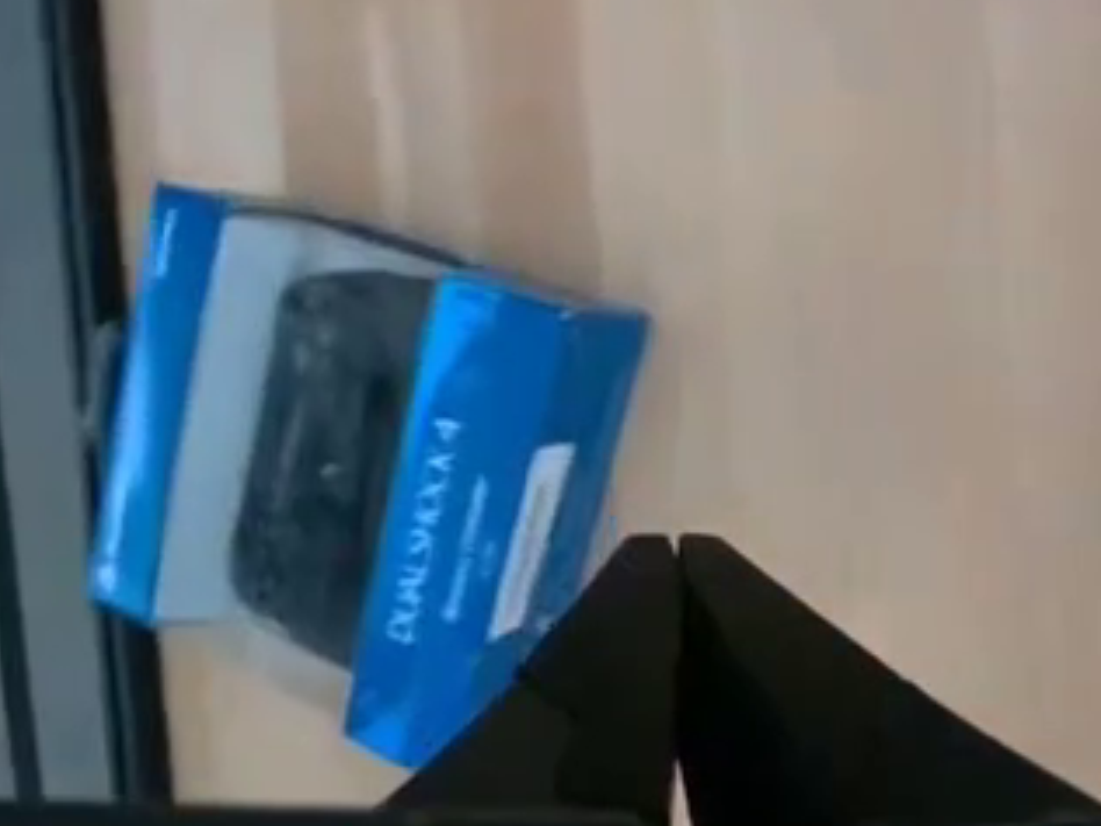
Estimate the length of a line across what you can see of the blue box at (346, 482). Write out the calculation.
Real size ≈ 17.4 cm
Edge pixels: (295, 683), (407, 244)
Apparent size = sqrt((407 - 295)^2 + (683 - 244)^2) = 453 px
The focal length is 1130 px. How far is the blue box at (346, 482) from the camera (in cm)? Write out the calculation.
Distance = focal length * real size / apparent size = 1130 * 17.4 / 453 = 43.4 cm
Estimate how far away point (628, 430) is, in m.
0.422
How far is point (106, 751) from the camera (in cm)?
53.5
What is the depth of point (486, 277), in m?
0.389
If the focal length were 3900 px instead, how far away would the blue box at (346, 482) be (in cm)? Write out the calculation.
Distance = focal length * real size / apparent size = 3900 * 17.4 / 453 = 149.8 cm
